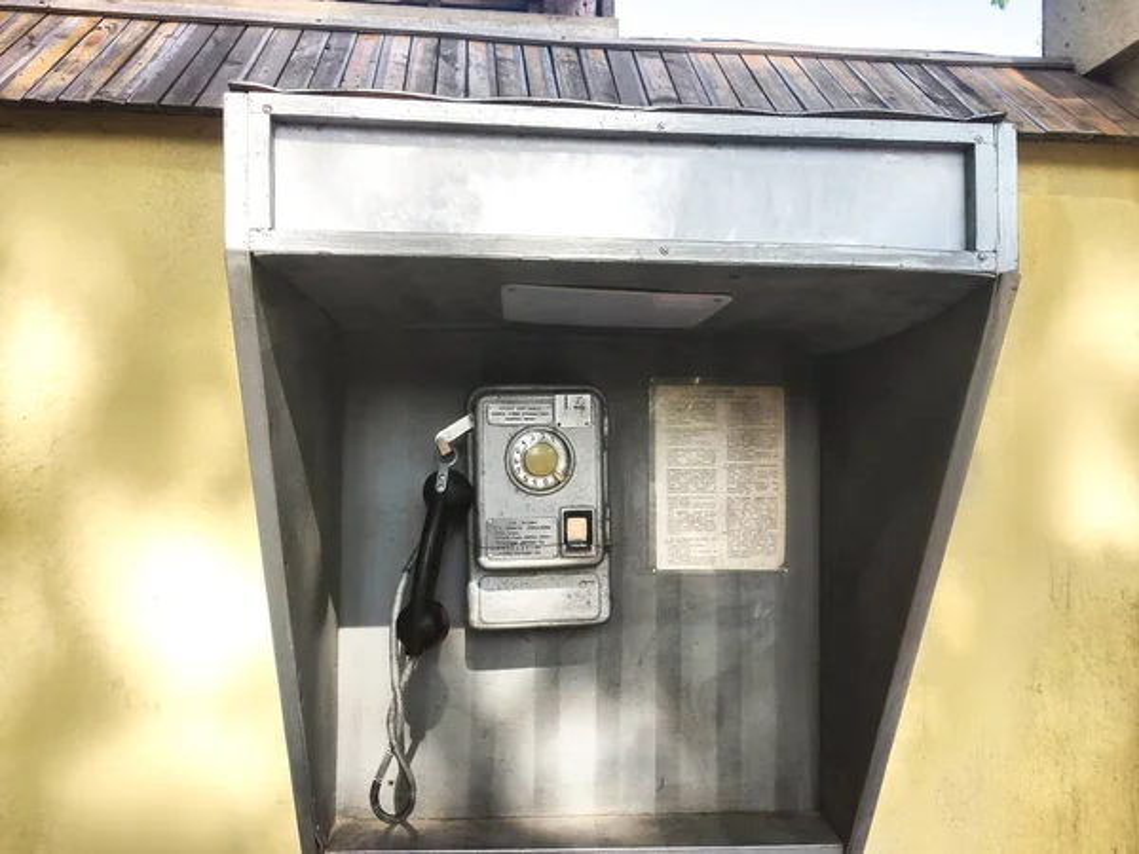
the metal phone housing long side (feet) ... 1
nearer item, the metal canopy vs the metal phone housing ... metal canopy
